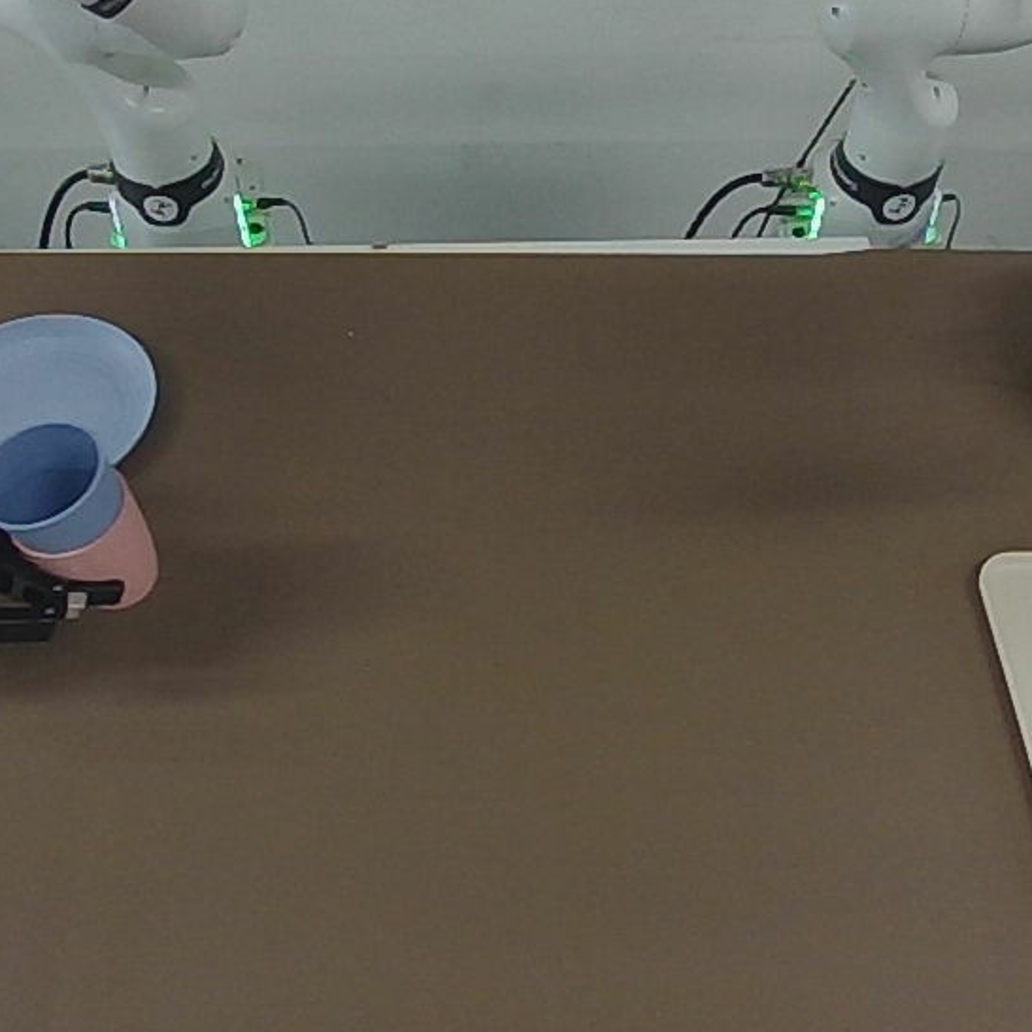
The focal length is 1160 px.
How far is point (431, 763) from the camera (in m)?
0.915
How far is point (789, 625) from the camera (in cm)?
99.2
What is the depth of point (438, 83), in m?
1.798
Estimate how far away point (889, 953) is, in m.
0.840
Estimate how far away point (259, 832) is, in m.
0.880
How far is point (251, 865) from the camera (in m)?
0.865
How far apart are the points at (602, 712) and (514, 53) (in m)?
1.174
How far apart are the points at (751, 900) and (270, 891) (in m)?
0.356
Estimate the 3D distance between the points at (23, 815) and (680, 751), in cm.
50.9
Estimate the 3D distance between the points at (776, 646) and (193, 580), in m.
0.506
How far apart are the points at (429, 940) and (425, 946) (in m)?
0.005
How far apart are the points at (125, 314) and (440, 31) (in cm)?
78.1
